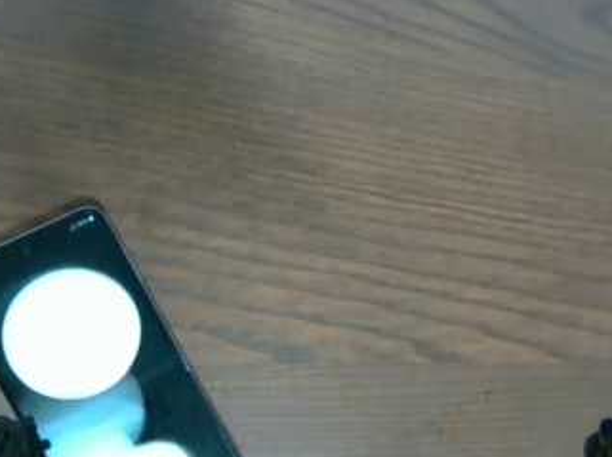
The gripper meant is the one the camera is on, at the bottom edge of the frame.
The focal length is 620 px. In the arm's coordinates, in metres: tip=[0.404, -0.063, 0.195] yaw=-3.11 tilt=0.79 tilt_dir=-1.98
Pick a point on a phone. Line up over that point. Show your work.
Phone: pixel (48, 294)
Where the gripper would land: (132, 412)
Offset right in the picture: about -0.039 m
Offset up in the picture: about 0.048 m
Picture right, in the arm's axes = (cos(yaw), sin(yaw)) = (cos(-3.11), sin(-3.11)) = (-1.000, -0.032)
Picture up, in the arm's axes = (-sin(yaw), cos(yaw)) = (0.032, -1.000)
Move = offset right * picture right + offset up * picture up = -0.039 * (-1.000, -0.032) + 0.048 * (0.032, -1.000) = (0.041, -0.047) m
Target = tip + move = (0.404, -0.063) + (0.041, -0.047) = (0.445, -0.110) m
Distance to move = sqrt(0.041^2 + (-0.047)^2) = 0.062 m
Lined up before the move (within 0.02 m)? 0.062 >= 0.02, so no
